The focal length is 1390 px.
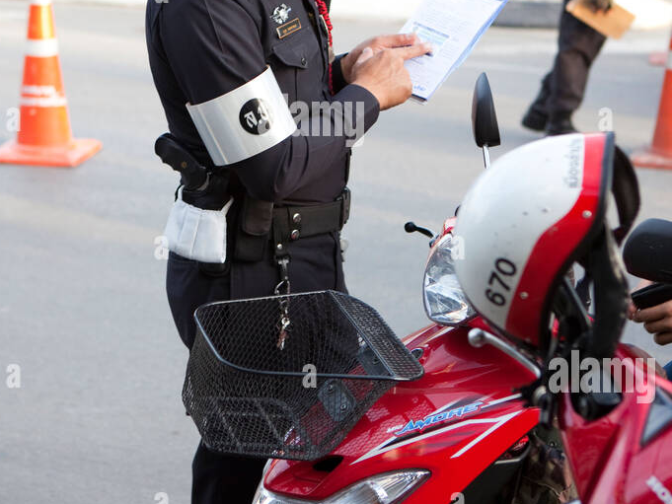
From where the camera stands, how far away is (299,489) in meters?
2.52

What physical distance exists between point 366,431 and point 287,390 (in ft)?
0.53

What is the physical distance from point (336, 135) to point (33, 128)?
5.21m

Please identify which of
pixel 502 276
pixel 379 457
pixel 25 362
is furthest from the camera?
pixel 25 362

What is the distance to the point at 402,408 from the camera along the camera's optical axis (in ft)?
8.26

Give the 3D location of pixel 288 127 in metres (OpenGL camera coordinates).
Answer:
(-0.10, 0.25, -2.79)

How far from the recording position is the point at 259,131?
2752 millimetres

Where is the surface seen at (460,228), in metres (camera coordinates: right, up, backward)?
(0.19, 0.04, -2.11)

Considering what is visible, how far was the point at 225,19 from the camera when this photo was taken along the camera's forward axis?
2778 millimetres

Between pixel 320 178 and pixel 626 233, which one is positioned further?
pixel 320 178

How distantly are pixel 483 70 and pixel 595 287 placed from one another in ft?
26.8

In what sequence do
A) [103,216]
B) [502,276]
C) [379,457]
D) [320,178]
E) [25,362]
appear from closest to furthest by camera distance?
1. [502,276]
2. [379,457]
3. [320,178]
4. [25,362]
5. [103,216]

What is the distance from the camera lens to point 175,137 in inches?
118

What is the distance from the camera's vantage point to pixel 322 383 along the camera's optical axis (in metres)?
2.56

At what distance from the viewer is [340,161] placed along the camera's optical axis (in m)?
2.94

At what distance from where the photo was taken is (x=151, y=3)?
2.92 metres

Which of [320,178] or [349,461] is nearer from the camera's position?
[349,461]

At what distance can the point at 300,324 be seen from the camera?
2.78 meters

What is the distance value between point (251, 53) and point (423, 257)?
364cm

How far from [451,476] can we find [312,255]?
31.7 inches

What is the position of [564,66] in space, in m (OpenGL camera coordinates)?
(1.33, 1.08, -8.08)

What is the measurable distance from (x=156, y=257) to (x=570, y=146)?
4.57 m

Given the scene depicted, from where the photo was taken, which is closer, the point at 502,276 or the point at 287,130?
the point at 502,276
